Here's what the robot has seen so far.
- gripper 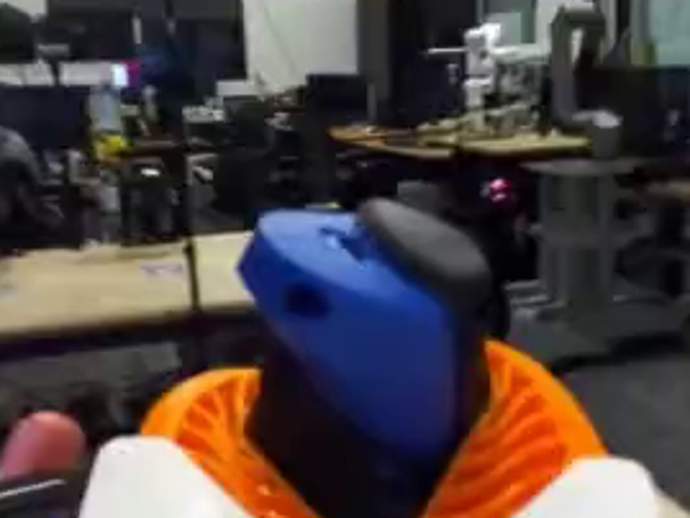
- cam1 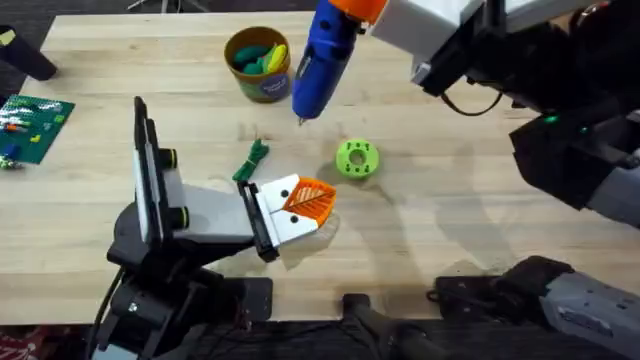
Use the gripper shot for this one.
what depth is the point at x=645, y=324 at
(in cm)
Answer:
Around 411 centimetres.
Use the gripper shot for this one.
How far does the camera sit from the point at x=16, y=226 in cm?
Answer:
Around 296 centimetres.
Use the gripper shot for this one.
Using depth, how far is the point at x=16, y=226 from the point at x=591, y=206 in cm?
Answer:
Around 245 centimetres.
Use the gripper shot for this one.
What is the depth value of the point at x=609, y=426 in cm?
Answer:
Around 332 centimetres.
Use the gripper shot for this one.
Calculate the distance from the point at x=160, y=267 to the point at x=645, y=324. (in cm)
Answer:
Around 235 centimetres.
